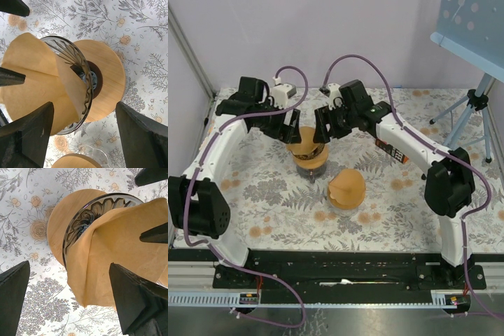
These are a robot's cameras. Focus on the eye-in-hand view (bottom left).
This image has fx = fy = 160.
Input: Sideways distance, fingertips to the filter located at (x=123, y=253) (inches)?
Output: I'd say 2.2 inches to the right.
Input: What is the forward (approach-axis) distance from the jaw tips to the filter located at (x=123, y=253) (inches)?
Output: About 1.0 inches, forward only.
